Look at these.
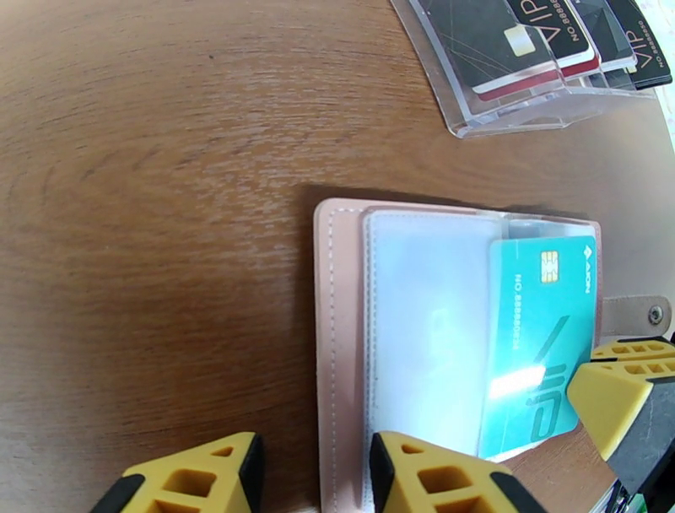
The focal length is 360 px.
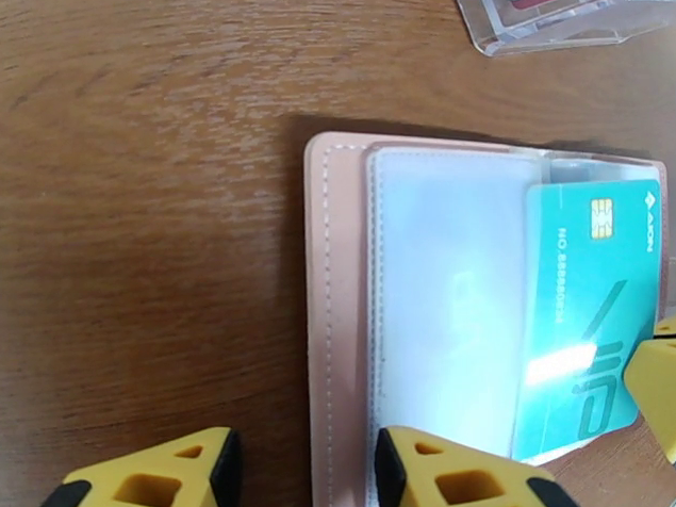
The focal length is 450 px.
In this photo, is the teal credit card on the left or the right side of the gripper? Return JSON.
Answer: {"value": "right"}
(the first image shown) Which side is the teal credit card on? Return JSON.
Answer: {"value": "right"}
